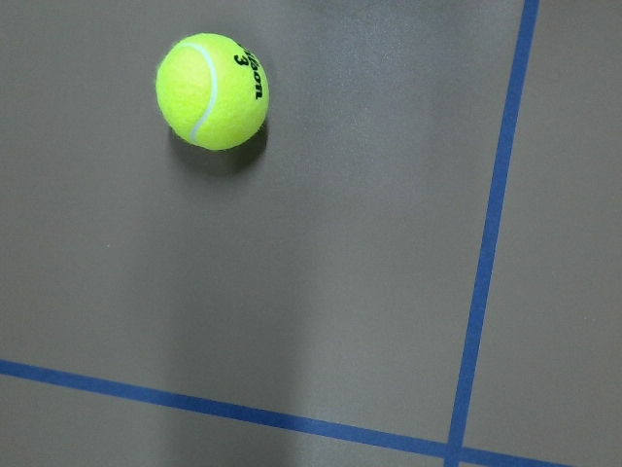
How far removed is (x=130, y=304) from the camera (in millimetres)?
312

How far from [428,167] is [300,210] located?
9.2 centimetres

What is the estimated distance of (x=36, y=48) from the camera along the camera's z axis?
0.320 m

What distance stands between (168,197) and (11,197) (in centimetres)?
11.3

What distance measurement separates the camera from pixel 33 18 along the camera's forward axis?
32.1 centimetres

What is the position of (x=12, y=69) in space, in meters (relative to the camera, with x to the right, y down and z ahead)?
(-0.215, -0.117, 0.320)

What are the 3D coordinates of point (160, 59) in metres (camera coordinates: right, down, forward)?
(-0.106, -0.122, 0.317)

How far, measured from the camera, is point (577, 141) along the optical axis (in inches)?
12.01

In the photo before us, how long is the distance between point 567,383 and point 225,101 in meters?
0.286

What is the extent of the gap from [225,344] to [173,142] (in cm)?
14.6

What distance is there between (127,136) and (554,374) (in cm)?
33.6

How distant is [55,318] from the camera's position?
1.029ft

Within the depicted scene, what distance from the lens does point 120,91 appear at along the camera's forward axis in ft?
1.041

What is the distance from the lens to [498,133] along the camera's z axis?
1.008 feet

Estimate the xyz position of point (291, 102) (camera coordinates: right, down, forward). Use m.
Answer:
(-0.014, -0.090, 0.313)

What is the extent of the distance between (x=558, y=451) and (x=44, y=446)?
0.352 meters

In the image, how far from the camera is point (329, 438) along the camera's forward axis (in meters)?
0.305

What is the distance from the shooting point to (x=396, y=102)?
31.0cm
